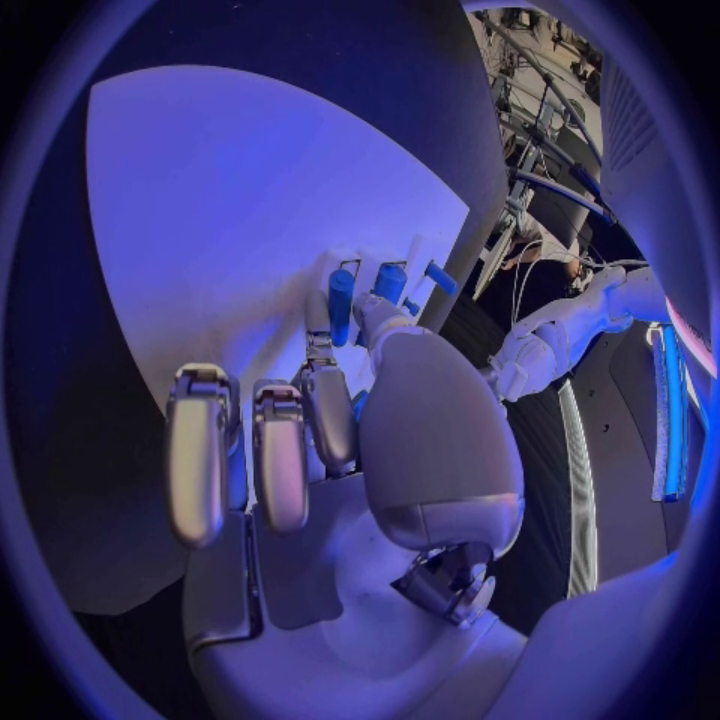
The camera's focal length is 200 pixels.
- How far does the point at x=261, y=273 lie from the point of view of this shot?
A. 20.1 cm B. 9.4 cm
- B. 9.4 cm
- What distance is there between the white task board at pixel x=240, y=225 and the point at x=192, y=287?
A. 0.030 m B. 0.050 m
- A. 0.030 m
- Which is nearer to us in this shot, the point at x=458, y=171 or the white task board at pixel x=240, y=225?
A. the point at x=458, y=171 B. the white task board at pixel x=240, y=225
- B. the white task board at pixel x=240, y=225
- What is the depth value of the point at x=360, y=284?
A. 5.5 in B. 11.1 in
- A. 5.5 in
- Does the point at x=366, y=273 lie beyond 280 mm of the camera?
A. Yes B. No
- B. No
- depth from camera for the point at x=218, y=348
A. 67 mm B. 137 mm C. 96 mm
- C. 96 mm
